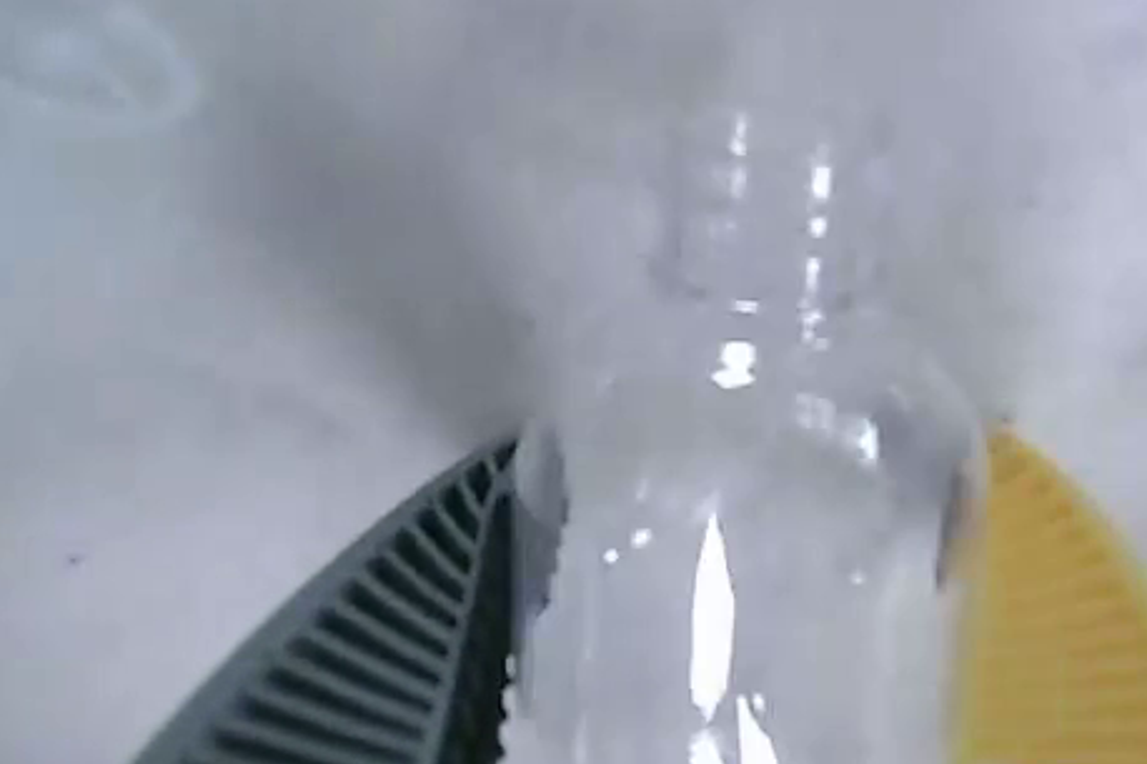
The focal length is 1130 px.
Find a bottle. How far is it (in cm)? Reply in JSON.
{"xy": [732, 672], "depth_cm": 13.2}
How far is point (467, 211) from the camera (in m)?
0.114
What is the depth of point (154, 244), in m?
0.114
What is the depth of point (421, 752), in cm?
8.2
